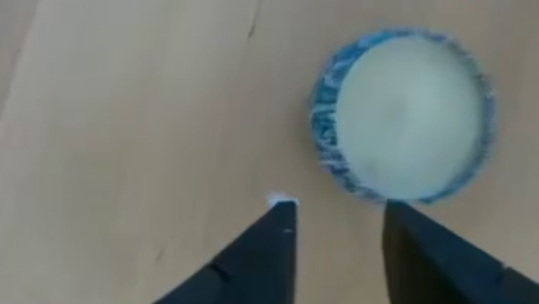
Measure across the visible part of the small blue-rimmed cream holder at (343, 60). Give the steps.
True span ≈ 6.5 cm
Opposite edges: (309, 115), (495, 115)
Apparent span = 495 − 309 = 186 px
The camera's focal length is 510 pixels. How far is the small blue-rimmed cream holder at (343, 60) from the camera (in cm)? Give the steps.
Distance = focal length × true span / apparent span = 510 × 6.5 / 186 = 17.8 cm
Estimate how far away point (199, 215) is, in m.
0.19
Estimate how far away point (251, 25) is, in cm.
19.1
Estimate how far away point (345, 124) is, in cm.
16.6
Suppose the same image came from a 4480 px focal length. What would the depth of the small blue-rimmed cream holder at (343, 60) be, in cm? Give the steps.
Distance = focal length × true span / apparent span = 4480 × 6.5 / 186 = 156.6 cm
